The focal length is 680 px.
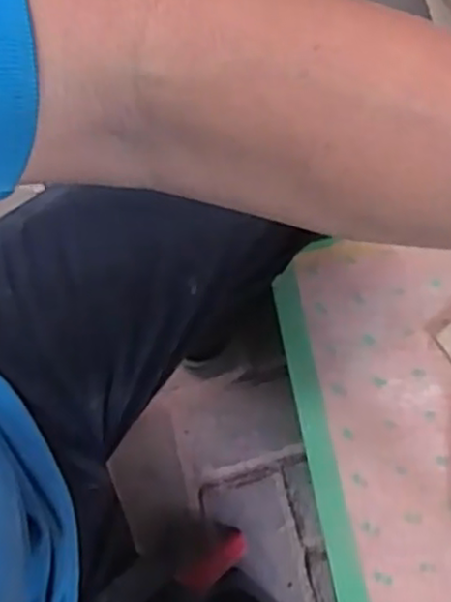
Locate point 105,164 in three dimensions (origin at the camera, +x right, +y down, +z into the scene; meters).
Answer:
(-0.039, -0.045, 0.221)

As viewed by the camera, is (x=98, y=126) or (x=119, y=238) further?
(x=119, y=238)

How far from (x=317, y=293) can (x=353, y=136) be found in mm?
523

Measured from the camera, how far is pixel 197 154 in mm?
208

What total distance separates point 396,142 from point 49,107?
0.099m

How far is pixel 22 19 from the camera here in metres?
0.177

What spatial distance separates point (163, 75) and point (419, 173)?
7.9cm

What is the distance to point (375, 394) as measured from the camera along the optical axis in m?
0.701

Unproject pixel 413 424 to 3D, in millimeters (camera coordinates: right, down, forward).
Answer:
(185, 115, 692)

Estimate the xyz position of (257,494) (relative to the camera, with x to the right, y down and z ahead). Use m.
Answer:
(0.044, 0.227, 0.911)

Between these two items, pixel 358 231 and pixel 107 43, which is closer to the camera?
pixel 107 43

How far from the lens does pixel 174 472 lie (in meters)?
0.930

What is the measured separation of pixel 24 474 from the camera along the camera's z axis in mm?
455

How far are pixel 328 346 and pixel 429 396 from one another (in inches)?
4.30

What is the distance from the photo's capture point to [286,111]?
0.617 feet

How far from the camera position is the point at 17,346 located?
0.492 meters

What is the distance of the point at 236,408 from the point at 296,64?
0.774 metres

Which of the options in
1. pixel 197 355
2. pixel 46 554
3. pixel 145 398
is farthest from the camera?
pixel 197 355

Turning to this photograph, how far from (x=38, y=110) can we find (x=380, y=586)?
59.9 cm

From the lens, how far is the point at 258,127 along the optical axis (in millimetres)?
192

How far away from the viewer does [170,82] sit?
188mm

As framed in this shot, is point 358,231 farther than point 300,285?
No

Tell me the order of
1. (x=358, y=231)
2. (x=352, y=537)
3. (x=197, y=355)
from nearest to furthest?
(x=358, y=231) → (x=352, y=537) → (x=197, y=355)
